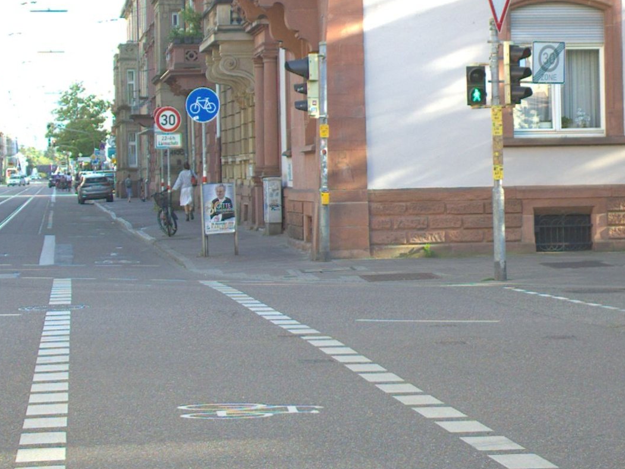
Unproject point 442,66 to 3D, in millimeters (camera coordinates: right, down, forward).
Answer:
(2110, -2707, 33046)

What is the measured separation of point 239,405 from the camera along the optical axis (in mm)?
12870

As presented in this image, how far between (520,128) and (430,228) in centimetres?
538

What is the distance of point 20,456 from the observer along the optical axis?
35.4 ft

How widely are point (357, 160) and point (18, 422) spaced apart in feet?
68.6

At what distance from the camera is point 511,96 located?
27811mm

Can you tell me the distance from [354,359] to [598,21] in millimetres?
18865

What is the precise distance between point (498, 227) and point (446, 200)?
38.0 inches

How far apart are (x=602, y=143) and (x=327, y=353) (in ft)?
58.4

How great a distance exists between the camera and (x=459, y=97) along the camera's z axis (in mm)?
33102

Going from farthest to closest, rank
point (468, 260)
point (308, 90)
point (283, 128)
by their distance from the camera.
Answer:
point (283, 128) → point (308, 90) → point (468, 260)

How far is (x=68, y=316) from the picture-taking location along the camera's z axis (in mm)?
20895

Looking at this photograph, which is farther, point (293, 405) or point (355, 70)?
point (355, 70)

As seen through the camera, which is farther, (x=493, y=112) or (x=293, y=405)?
(x=493, y=112)

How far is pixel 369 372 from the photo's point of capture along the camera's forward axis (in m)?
14.8

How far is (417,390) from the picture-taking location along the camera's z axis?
541 inches

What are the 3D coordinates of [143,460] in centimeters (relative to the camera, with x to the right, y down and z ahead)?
(-86, 114, 1044)

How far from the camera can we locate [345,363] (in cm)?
1564

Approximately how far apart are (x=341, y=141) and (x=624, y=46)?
5.08 metres

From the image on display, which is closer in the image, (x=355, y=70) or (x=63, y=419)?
(x=63, y=419)

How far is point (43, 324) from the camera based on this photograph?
20.1 meters

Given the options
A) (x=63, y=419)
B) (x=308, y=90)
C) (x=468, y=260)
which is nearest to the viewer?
(x=63, y=419)

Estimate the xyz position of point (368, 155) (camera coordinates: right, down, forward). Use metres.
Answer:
(0.91, -1.27, 32.81)
